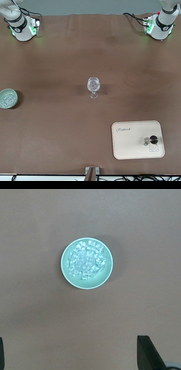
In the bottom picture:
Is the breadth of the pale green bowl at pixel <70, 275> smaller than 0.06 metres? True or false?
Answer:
False
